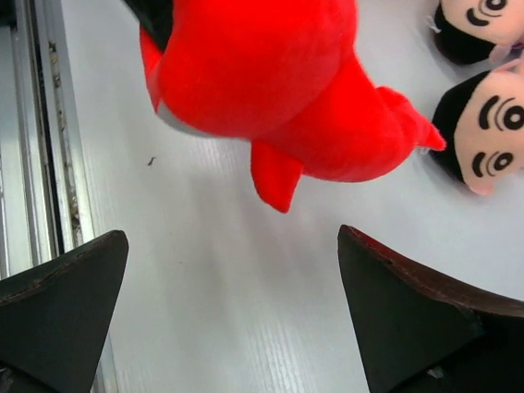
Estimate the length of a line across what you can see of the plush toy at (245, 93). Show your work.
True size ≈ 9.8 cm
Endpoints: (182, 130), (355, 31)
Apparent size = √((355 - 182)² + (130 - 31)²) = 199 px
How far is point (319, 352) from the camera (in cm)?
35.0
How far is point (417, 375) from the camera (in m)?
0.08
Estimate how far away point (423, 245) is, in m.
0.40
